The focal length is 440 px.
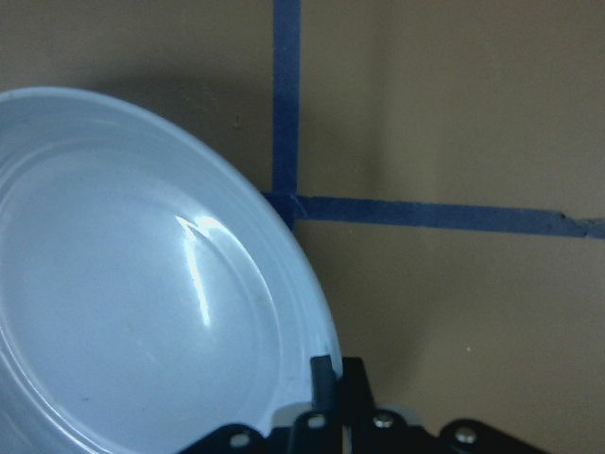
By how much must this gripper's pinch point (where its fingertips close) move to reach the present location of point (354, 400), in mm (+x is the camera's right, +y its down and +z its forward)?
(3, -8, -33)

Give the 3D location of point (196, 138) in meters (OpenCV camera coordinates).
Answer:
(-0.042, -0.034, 0.171)

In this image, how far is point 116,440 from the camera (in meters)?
0.207

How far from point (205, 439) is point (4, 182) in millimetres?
143

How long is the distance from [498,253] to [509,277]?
1.1 cm

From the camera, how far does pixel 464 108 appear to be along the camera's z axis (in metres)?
0.155

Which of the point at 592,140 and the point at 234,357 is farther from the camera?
the point at 234,357

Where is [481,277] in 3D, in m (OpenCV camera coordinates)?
(0.070, 0.020, 0.173)

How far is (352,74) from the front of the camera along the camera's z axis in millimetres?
157

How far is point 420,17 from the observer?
14.8 cm

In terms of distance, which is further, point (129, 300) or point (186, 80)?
point (129, 300)

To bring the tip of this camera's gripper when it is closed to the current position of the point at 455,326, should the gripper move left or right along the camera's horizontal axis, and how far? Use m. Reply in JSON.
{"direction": "right", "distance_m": 0.050}

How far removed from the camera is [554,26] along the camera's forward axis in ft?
0.472

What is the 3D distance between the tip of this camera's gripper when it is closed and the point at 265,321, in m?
0.039

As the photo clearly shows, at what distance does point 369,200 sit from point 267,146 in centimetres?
4.4

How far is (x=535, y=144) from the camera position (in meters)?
0.155

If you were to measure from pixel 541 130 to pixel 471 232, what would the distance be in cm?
4.3

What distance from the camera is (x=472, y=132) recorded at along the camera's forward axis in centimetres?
15.7

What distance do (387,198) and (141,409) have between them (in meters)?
0.146

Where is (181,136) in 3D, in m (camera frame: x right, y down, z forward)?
(-0.043, -0.032, 0.154)

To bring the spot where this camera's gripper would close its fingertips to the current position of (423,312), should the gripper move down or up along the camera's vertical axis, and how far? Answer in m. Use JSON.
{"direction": "up", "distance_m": 0.023}

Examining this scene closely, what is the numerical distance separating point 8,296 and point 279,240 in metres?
0.133

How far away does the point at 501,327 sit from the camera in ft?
0.583

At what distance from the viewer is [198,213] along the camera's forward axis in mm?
173
